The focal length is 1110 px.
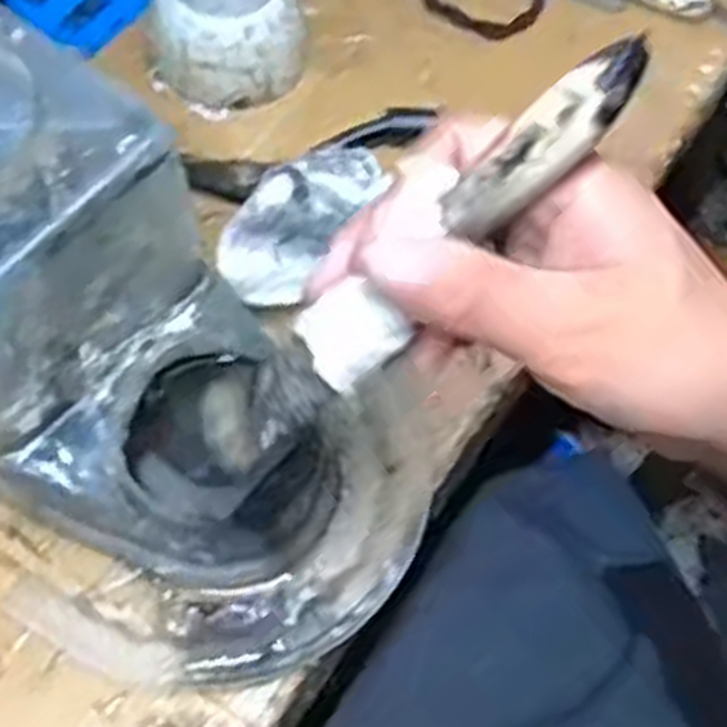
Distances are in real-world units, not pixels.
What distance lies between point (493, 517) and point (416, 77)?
20.7 cm

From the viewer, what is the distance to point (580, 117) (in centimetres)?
26.6

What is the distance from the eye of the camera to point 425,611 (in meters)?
0.51

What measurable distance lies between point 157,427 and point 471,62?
23.6 centimetres

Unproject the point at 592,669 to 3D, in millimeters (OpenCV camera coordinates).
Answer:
(107, 142, 505)

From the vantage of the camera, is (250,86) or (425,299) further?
(250,86)

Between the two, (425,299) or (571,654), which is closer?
(425,299)

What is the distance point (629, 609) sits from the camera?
516mm

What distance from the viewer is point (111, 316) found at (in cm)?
36.6

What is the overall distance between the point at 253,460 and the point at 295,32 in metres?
0.24

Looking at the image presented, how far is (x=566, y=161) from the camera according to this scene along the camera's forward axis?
0.27 m

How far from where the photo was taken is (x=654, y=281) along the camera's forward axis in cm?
27.9

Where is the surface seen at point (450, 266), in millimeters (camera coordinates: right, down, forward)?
(22, -23, 275)

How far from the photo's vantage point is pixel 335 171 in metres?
0.40

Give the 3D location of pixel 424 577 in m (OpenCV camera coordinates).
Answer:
(0.029, 0.101, 0.514)

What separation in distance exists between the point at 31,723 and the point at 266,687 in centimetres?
7.7

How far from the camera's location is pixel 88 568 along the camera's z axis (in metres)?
0.39

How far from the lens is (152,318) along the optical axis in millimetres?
388

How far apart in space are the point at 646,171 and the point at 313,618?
0.814 ft

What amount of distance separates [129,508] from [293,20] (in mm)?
232
